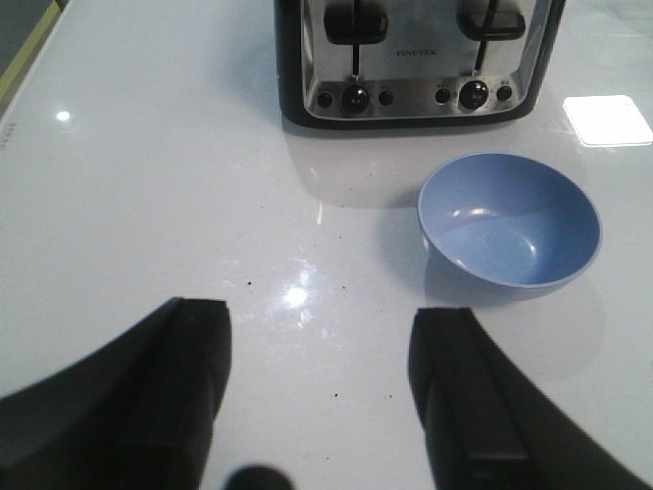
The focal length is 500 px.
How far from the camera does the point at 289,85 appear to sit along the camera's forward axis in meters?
0.479

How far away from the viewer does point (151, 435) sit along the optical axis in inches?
3.01

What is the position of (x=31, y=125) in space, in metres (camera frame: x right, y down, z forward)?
(-0.324, -0.106, 0.552)

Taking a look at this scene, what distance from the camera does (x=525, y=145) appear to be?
508mm

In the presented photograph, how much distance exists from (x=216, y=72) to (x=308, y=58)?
19.1cm

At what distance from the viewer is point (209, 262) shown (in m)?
0.427

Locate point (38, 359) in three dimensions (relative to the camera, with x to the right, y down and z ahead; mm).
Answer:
(-215, 102, 375)

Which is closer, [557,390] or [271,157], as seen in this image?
[557,390]

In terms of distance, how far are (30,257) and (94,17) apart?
411 millimetres

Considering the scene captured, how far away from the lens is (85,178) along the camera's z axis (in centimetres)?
49.6

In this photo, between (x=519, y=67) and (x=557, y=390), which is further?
(x=519, y=67)

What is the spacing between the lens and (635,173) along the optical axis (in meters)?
0.480

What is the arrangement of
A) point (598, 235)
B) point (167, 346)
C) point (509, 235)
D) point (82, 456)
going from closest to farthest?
point (82, 456)
point (167, 346)
point (598, 235)
point (509, 235)

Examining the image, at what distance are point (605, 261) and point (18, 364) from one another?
46.6 centimetres

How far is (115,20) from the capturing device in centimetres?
69.0

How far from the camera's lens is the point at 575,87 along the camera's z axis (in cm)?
56.6

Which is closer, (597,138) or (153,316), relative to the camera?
(153,316)

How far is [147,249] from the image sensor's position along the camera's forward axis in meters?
0.438

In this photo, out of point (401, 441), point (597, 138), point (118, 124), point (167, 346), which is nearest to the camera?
point (167, 346)

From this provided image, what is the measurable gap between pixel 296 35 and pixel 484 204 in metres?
0.221

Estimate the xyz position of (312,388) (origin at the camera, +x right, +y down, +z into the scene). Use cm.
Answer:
(-1.0, 11.8, 35.6)

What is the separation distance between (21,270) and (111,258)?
0.074 m

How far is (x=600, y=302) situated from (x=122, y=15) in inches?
26.67
